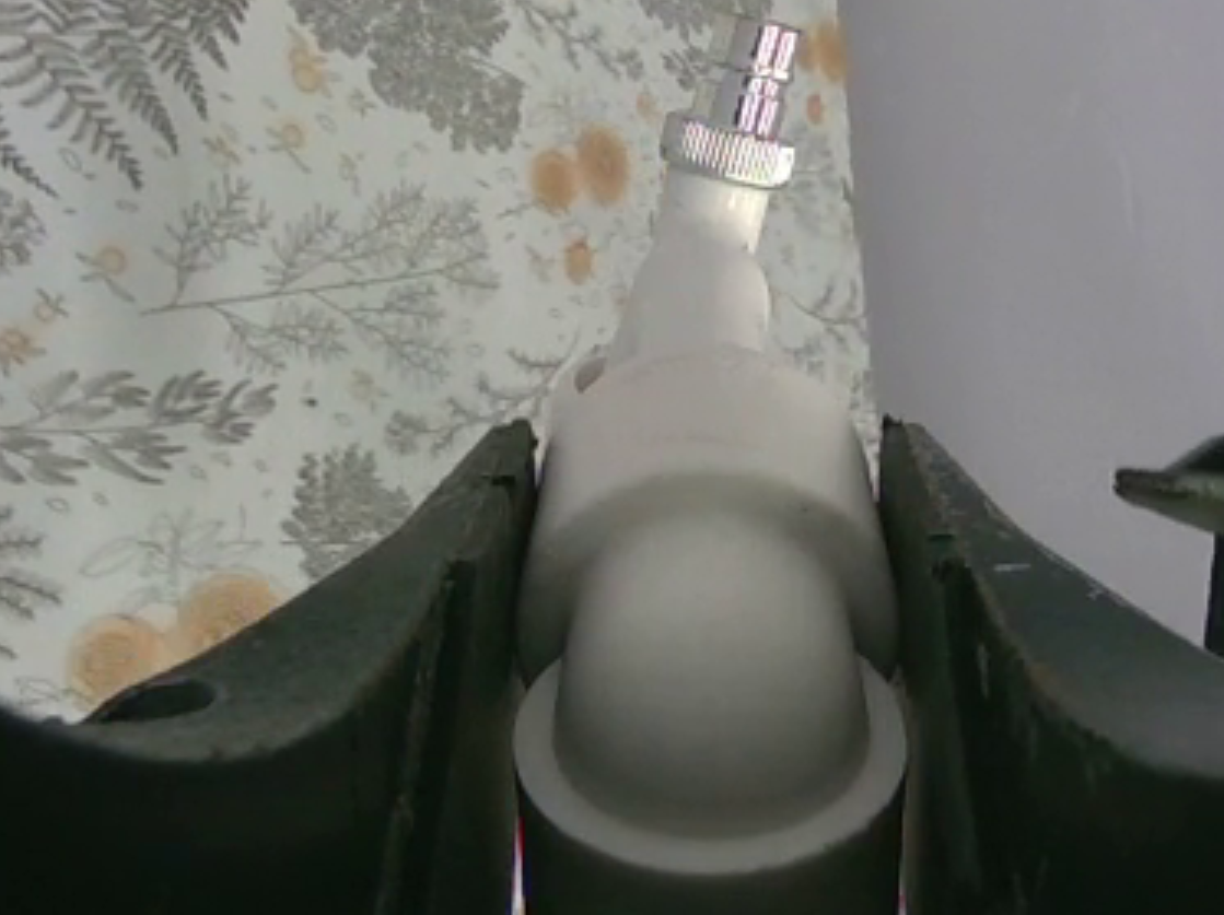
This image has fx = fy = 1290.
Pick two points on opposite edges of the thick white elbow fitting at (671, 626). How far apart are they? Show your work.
Real size: about 3.4 cm
Edges: (520, 626), (894, 626)
Size in the image = 894 - 520 = 374 px
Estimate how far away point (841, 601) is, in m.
0.11
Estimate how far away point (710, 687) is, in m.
0.10
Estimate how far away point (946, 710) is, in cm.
10.3
